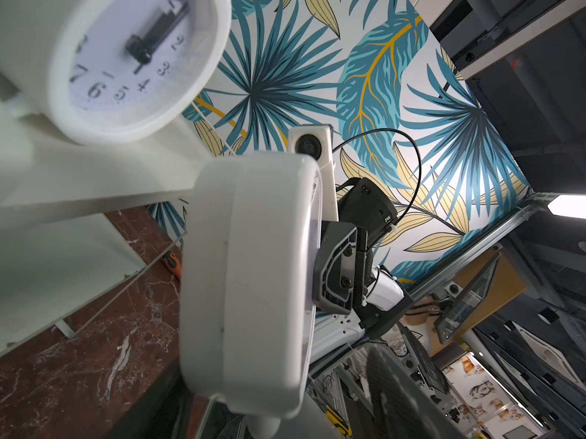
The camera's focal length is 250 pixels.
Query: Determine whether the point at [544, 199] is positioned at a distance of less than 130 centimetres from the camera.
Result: Yes
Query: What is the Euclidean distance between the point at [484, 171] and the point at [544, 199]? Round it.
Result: Roughly 16 centimetres
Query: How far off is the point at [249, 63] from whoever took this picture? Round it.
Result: Roughly 71 centimetres
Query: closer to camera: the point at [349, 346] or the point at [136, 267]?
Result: The point at [136, 267]
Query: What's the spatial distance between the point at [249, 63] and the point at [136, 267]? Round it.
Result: Roughly 63 centimetres
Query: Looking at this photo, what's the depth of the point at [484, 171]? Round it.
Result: Roughly 76 centimetres
